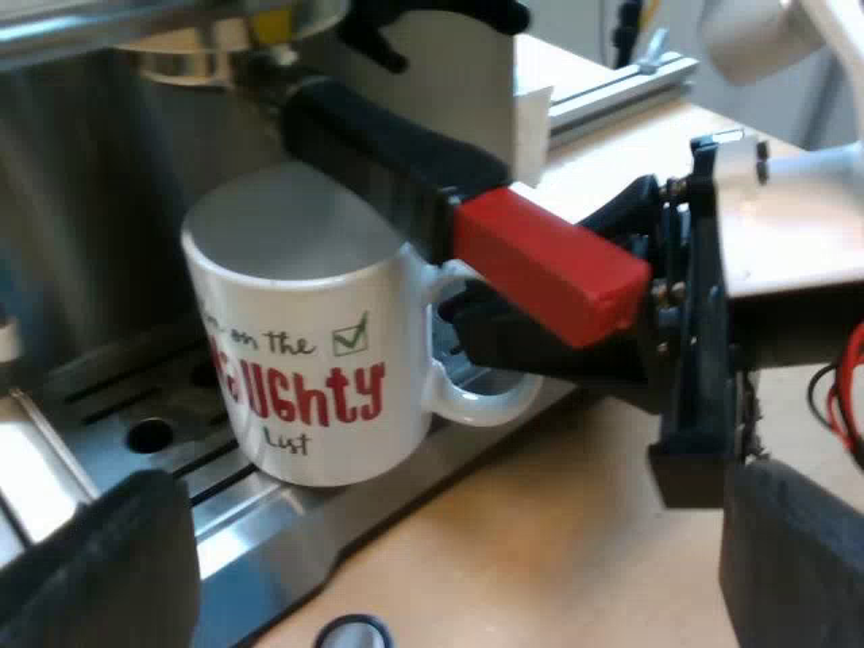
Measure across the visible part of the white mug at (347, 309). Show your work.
True size ≈ 12.0 cm
Edge pixels: (287, 164), (408, 455)
Size in the image = √((408 − 287)² + (455 − 164)²) = 315 px
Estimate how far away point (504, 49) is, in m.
0.45
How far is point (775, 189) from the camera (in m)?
0.23
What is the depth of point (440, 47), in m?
0.41
